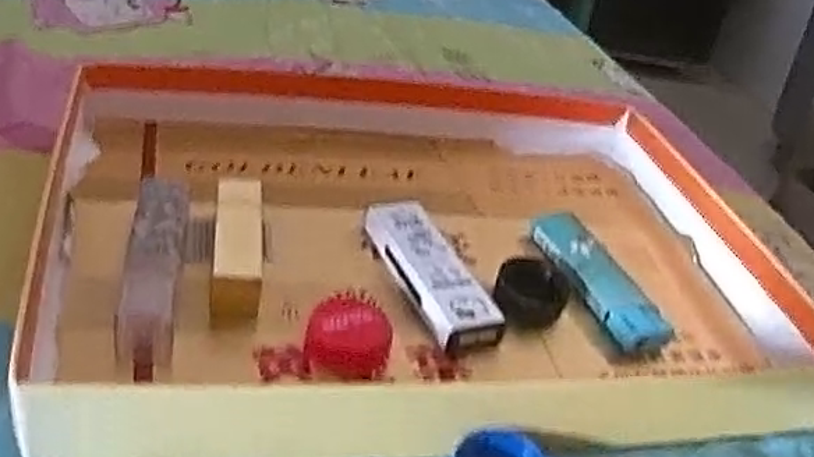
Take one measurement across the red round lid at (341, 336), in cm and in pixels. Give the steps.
Real size ≈ 3.0 cm
Opposite edges: (304, 336), (392, 336)
Apparent size = 392 - 304 = 88 px
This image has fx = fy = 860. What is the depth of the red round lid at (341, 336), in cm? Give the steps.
Depth = focal length · real size / apparent size = 860 · 3.0 / 88 = 29.3 cm
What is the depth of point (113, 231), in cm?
31.3
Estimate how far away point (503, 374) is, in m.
0.308
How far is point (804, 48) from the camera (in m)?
1.898
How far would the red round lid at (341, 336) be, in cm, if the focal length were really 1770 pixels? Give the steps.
Depth = focal length · real size / apparent size = 1770 · 3.0 / 88 = 60.3 cm
